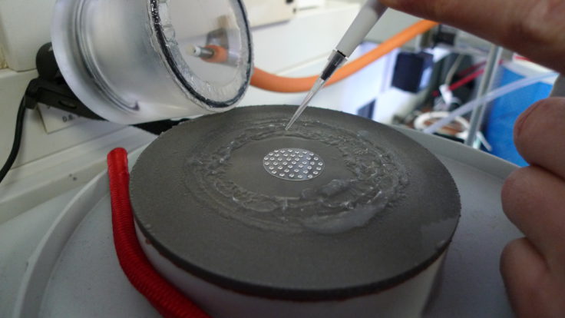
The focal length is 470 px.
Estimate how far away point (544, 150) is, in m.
0.147
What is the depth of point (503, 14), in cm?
13.1
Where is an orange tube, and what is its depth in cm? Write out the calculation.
Location: (341, 72)
Edge pixels: (259, 87), (437, 23)
Span in pixels = √((437 − 259)² + (87 − 23)²) = 189 px
Real span ≈ 12.4 cm
Depth = focal length × real span ÷ span in pixels = 470 × 12.4 ÷ 189 = 30.8 cm
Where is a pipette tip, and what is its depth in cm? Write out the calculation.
Location: (305, 101)
Edge pixels: (285, 130), (322, 79)
Span in pixels = √((322 − 285)² + (130 − 79)²) = 63 px
Real span ≈ 2.6 cm
Depth = focal length × real span ÷ span in pixels = 470 × 2.6 ÷ 63 = 19.4 cm
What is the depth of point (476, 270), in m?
0.157
